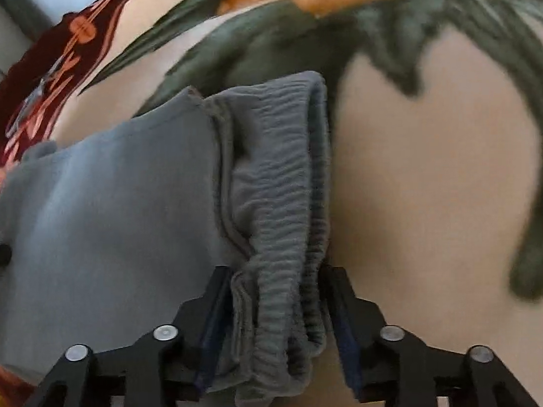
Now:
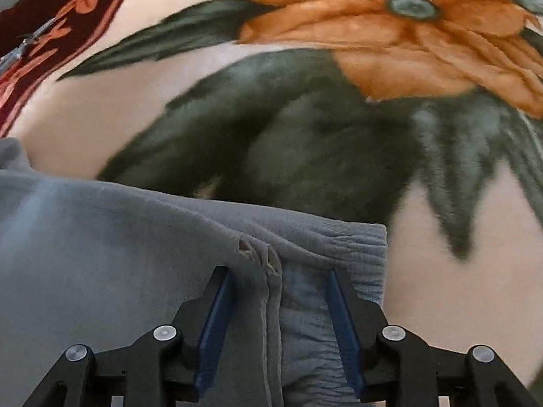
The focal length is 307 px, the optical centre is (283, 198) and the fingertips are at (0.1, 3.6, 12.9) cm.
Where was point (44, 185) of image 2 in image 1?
[76, 148]
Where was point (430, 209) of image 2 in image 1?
[374, 68]
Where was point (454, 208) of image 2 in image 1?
[398, 63]
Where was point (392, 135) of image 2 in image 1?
[338, 31]
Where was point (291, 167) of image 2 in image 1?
[260, 75]
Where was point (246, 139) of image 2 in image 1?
[225, 70]
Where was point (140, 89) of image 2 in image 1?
[144, 73]
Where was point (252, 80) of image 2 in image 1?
[227, 35]
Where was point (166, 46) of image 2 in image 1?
[160, 40]
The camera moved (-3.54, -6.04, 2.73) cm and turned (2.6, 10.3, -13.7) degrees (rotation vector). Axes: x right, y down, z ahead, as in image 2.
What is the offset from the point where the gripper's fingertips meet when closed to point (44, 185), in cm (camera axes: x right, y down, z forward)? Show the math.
Same point in image 1: (76, 148)
Lens distortion: too large to triangulate
Depth by eye ≈ 13.4 cm
Right of the camera ≈ -13.5 cm
Down from the camera ≈ -0.7 cm
Offset = (right, down, depth) − fingertips = (-13.5, -0.7, 13.4) − (0.1, 3.6, 12.9) = (-13.6, -4.3, 0.5) cm
Would the fingertips close on that exact spot? no
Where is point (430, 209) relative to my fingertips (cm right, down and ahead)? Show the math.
Same point in image 1: (374, 68)
Lens distortion: too large to triangulate
Depth by eye ≈ 14.0 cm
Right of the camera ≈ 7.3 cm
Down from the camera ≈ 0.6 cm
Offset = (right, down, depth) − fingertips = (7.3, 0.6, 14.0) − (0.1, 3.6, 12.9) = (7.2, -3.0, 1.1) cm
Would the fingertips close on that exact spot? no
